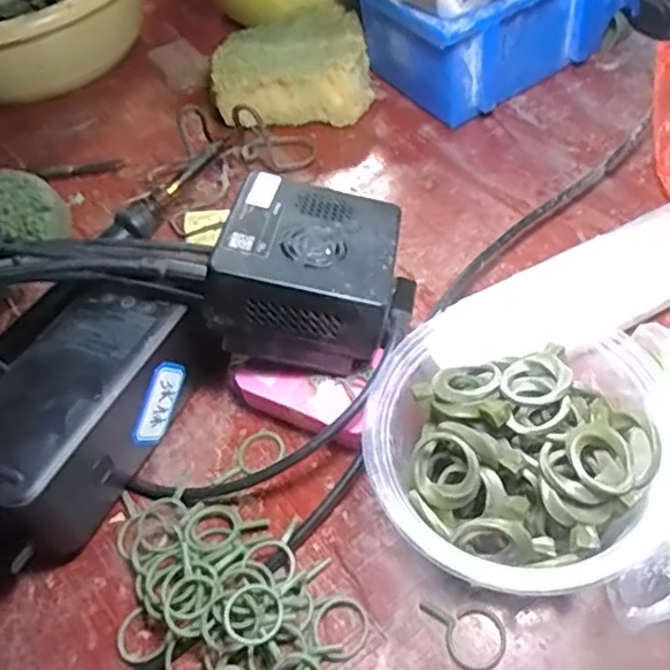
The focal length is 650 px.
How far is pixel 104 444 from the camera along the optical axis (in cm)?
28.5

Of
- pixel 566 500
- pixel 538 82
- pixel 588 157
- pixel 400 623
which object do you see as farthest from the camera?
pixel 538 82

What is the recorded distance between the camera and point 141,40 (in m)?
0.572

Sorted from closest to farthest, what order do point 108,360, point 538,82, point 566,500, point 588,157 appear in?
point 566,500 → point 108,360 → point 588,157 → point 538,82

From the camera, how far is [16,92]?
51.3cm

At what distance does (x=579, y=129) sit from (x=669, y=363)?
0.236 metres

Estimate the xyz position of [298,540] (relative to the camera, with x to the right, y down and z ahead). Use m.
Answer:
(-0.014, 0.086, 0.283)

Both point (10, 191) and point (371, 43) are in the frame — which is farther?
point (371, 43)

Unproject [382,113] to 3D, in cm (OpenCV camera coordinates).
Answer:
(3.6, -16.1, 46.3)

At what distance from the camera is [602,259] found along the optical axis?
325 mm

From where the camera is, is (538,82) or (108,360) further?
(538,82)

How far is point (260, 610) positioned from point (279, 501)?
0.165ft

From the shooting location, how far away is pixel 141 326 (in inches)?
12.08

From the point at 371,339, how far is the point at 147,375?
99 mm

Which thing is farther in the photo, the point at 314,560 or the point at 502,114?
the point at 502,114

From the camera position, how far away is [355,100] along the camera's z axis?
446 mm

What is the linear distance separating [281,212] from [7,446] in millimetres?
144

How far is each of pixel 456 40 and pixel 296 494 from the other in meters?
0.271

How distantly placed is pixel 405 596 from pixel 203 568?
0.082 metres

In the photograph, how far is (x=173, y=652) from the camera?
26.7 centimetres

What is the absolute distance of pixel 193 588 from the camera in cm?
27.4

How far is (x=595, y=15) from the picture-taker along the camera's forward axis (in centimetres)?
43.8

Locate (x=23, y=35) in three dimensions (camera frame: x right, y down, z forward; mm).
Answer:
(-207, -202, 457)
